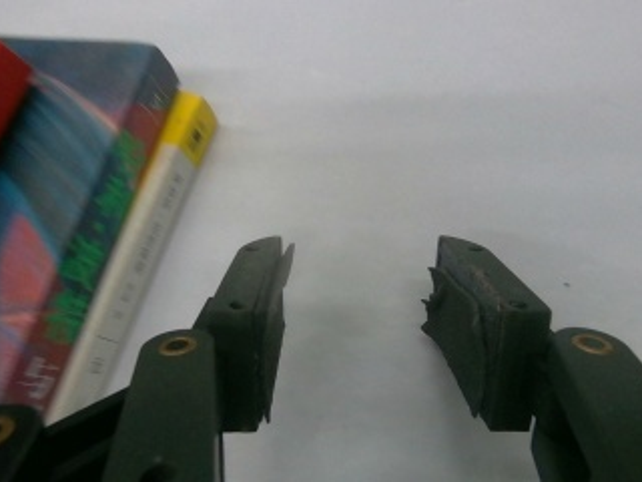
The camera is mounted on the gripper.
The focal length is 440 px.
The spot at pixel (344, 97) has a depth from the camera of six inches.
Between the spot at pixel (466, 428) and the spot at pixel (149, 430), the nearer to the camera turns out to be the spot at pixel (149, 430).
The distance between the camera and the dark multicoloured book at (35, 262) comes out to four inches.
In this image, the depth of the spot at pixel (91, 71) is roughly five inches.
